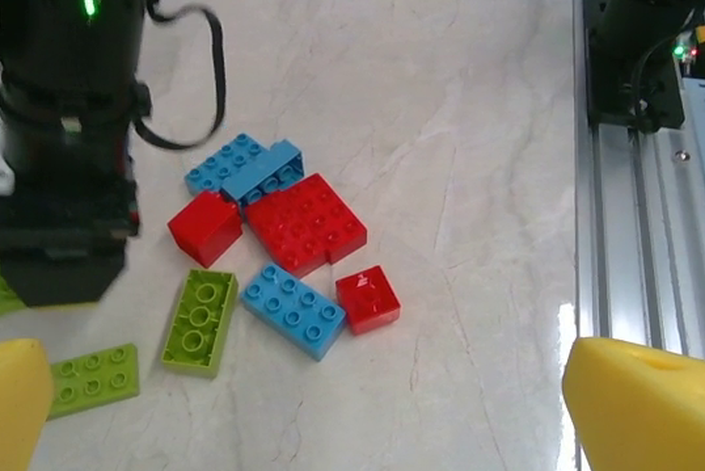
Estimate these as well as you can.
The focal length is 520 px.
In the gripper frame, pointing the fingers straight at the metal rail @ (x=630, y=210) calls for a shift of 23.9cm to the right and 11.6cm down.
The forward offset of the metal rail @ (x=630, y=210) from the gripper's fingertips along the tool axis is 25.3cm.
